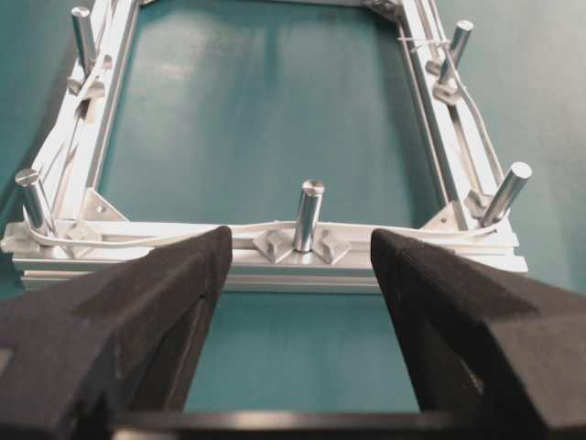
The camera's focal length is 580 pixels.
### Could you work out the distance between the surface at (46, 235) and the surface at (411, 377) (cm)? Answer in JSON.
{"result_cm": 25.8}

### farther from camera: the surface at (222, 410) than the surface at (411, 377)? Answer in JSON.
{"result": true}

### distance from the surface at (222, 410) to the surface at (93, 99) (cm)? Answer in JSON.
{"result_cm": 24.1}

### Which of the two, the surface at (112, 163) or the surface at (46, 235), is further from the camera? Answer in JSON.
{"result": "surface at (112, 163)"}

